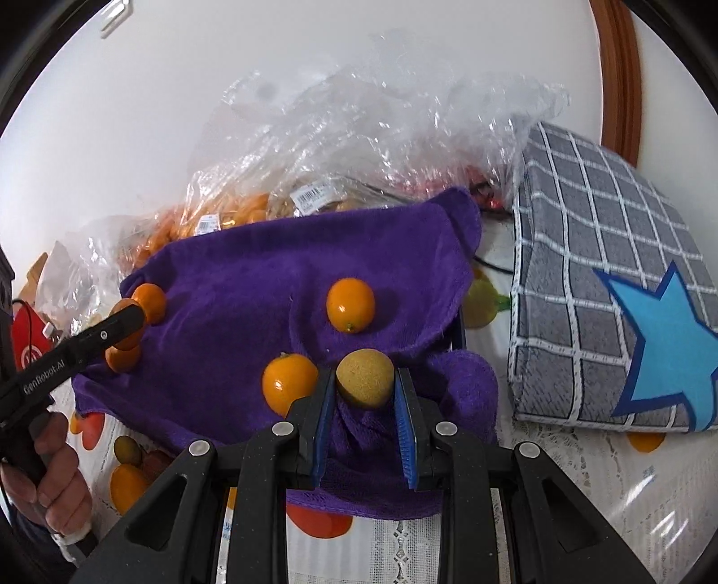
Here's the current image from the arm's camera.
[INFO] the surface at (x=456, y=395) depth from viewpoint (mm): 111
[INFO] the surface at (x=226, y=474) depth from viewpoint (mm): 61
[INFO] the surface at (x=439, y=440) depth from viewpoint (mm): 72
